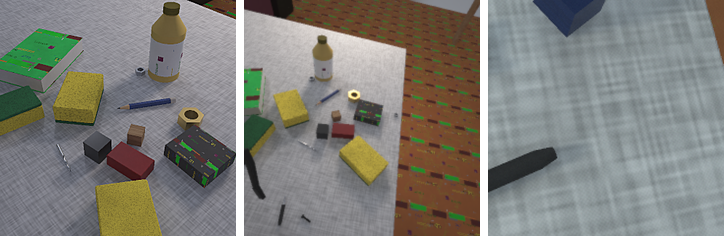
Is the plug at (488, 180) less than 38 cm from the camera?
Yes
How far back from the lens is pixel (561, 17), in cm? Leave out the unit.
21.4
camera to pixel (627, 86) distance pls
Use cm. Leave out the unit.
22.4
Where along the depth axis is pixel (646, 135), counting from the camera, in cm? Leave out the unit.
21.9
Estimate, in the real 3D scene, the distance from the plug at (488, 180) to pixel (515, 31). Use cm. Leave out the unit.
6.5
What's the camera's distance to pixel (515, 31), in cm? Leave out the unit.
21.9
